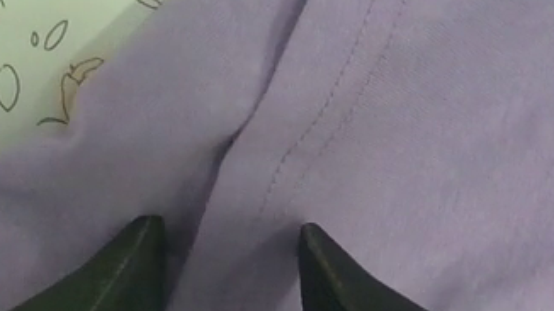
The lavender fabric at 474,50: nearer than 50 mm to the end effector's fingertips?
no
